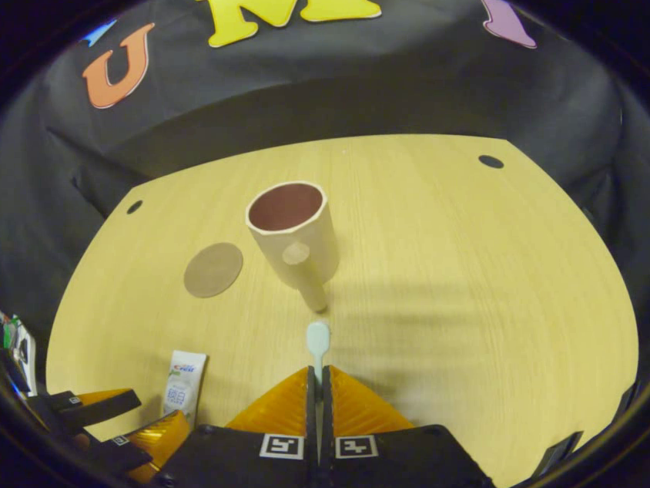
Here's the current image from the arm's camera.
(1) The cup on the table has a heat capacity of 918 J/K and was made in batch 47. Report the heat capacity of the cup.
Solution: The cup's heat capacity is 918 J/K.
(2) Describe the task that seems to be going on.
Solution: The gripper seems to be moving a toothbrush, perhaps to put it in the cup.
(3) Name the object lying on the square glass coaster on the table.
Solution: The coaster is round, with nothing on it.
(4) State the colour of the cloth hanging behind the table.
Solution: Black.
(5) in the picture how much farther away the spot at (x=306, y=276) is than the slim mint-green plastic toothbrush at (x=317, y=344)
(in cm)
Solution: ~6.4cm
